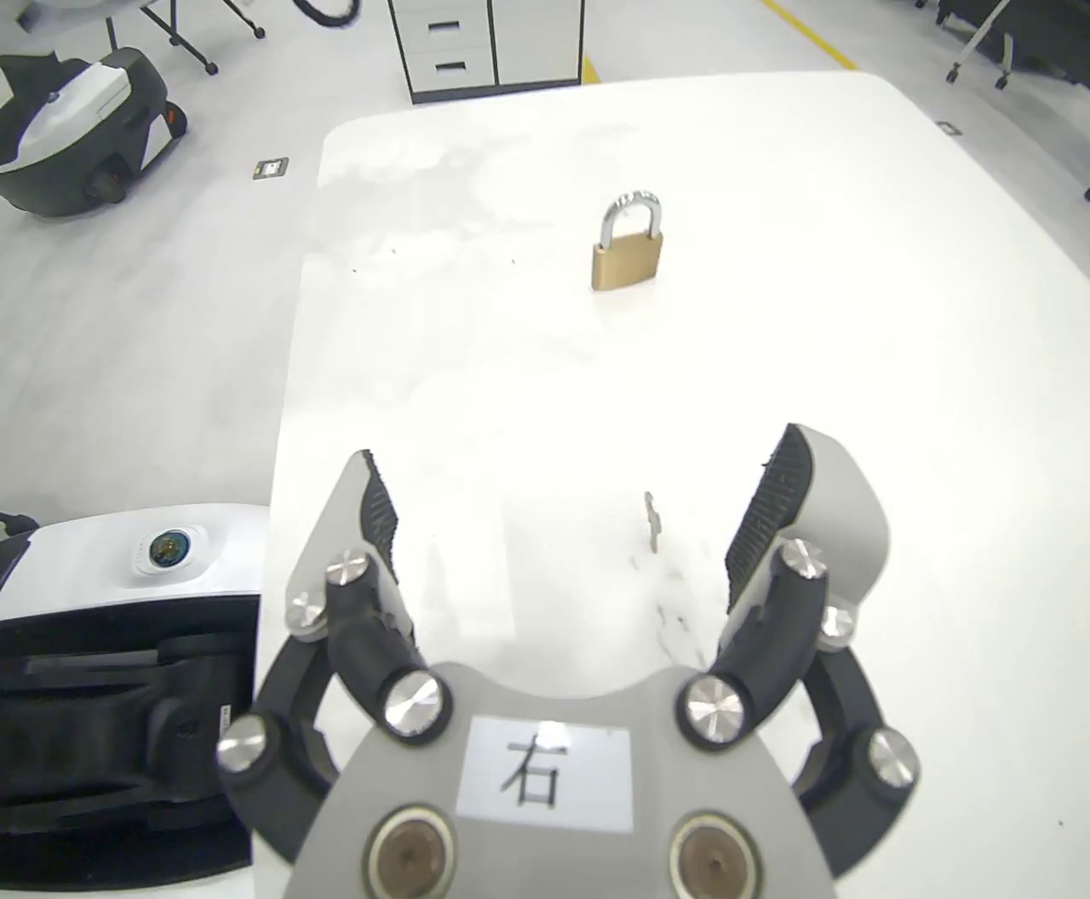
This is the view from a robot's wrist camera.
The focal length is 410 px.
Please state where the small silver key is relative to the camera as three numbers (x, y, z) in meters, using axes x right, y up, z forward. (0.049, -0.043, 0.201)
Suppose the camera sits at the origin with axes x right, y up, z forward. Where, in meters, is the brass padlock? (0.048, 0.116, 0.250)
